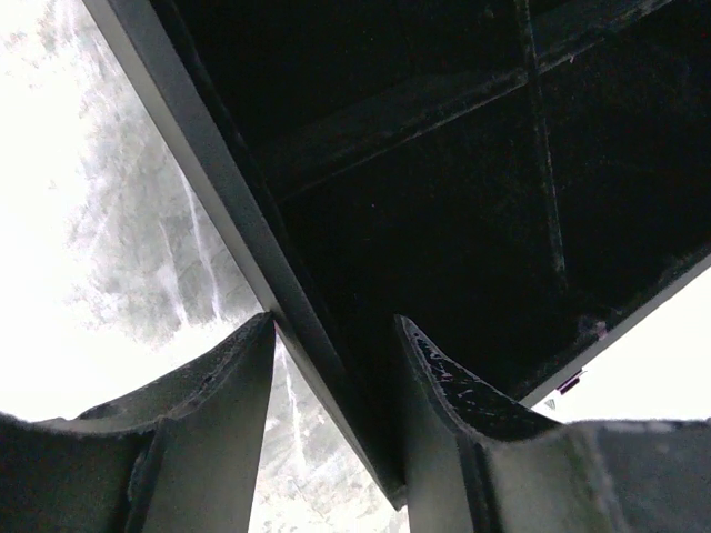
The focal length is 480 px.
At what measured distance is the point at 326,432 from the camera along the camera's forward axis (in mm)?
206

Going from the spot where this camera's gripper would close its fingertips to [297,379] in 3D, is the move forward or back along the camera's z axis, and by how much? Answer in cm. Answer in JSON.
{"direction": "forward", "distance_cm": 4.3}

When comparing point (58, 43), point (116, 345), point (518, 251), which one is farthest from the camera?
point (518, 251)

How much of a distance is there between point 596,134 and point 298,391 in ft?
0.515

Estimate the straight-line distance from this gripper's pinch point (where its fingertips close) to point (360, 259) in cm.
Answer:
2.8

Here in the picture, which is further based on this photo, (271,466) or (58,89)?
(271,466)

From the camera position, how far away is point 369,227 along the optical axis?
165mm

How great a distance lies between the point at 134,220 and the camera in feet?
0.491

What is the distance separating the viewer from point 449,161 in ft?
0.561

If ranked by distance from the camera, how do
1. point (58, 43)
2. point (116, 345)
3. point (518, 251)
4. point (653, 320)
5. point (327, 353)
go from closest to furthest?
point (327, 353)
point (58, 43)
point (116, 345)
point (518, 251)
point (653, 320)

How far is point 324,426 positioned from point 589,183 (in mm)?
148

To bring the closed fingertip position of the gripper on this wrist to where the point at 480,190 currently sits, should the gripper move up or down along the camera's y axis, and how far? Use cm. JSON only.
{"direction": "up", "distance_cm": 4.6}

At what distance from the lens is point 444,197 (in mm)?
173

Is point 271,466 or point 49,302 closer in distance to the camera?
point 49,302

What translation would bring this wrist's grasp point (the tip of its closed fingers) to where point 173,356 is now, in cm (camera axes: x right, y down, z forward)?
(-5.7, 1.3, 1.8)

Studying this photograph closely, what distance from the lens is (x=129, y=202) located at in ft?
0.484

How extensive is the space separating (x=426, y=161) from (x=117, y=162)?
0.099 meters

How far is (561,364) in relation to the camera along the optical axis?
145 millimetres

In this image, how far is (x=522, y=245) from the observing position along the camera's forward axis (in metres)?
0.181

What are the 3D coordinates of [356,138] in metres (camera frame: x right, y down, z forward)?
(0.000, -0.042, 0.157)

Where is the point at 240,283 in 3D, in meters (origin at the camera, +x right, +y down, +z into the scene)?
(-0.041, 0.006, 0.170)

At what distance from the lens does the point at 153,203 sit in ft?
0.494

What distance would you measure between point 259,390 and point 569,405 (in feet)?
0.728

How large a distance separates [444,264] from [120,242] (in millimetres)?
110

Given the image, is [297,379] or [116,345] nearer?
[116,345]

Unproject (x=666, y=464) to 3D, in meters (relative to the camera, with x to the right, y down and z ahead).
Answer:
(0.021, 0.013, 0.032)
